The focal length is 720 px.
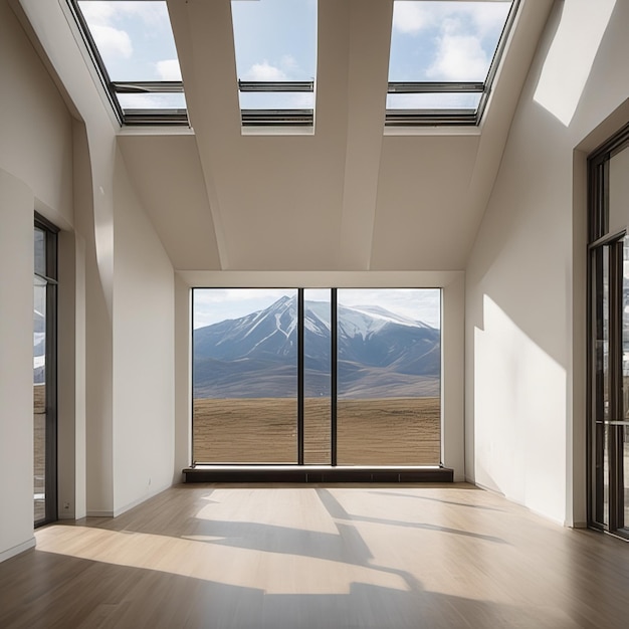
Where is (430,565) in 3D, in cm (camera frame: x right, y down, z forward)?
(81, 174, 500)

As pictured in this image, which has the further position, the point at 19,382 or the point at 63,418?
the point at 63,418

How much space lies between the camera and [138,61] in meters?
6.94

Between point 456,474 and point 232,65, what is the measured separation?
5.92 metres

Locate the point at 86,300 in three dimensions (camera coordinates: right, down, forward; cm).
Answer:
(-221, -13, 701)

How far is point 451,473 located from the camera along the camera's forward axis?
9469 millimetres

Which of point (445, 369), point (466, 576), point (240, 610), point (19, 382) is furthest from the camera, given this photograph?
point (445, 369)

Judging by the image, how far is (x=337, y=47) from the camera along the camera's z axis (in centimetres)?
664

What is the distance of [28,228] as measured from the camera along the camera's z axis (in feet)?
19.0

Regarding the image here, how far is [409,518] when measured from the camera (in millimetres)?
6789

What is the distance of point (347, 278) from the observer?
959 centimetres

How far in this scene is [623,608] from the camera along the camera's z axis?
405cm

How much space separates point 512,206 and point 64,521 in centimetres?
547

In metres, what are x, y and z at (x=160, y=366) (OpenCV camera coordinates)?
(-1.91, 0.64, 8.90)

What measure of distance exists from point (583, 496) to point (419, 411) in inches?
157

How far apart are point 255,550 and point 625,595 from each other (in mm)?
2572

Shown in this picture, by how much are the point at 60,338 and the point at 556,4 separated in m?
5.45

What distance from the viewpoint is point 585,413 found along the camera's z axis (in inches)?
244

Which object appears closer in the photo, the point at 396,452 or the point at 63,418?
the point at 63,418

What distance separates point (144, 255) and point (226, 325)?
2143mm

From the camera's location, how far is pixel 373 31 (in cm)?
643

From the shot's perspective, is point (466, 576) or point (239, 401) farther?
point (239, 401)

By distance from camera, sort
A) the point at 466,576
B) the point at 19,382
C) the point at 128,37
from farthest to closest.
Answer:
the point at 128,37
the point at 19,382
the point at 466,576
